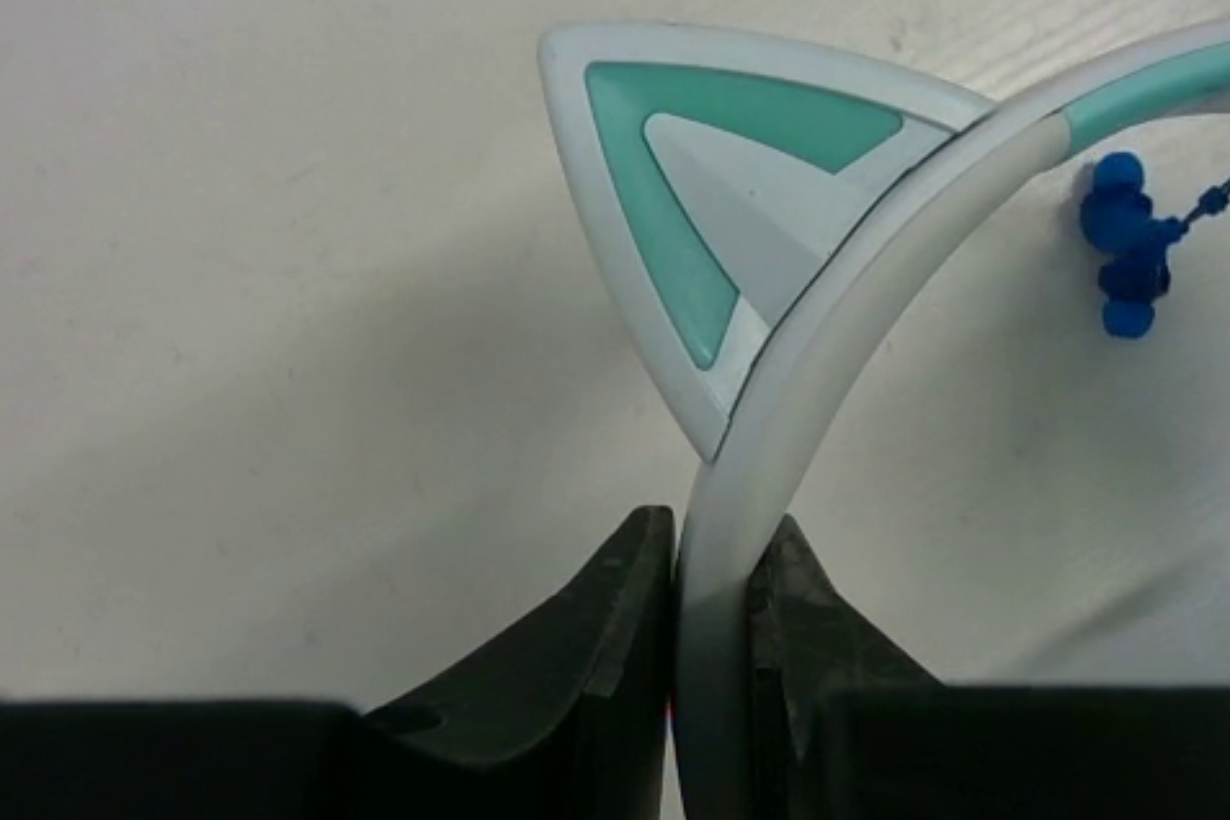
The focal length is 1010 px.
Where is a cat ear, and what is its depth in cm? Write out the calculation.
Location: (728, 153)
Edges: (544, 38), (824, 261)
Apparent size = √((824 - 544)² + (261 - 38)²) = 358 px
Real size ≈ 4.2 cm
Distance from the camera = focal length × real size / apparent size = 1010 × 4.2 / 358 = 11.8 cm
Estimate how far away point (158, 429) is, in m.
0.232
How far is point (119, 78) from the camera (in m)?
0.222
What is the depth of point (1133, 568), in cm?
25.2
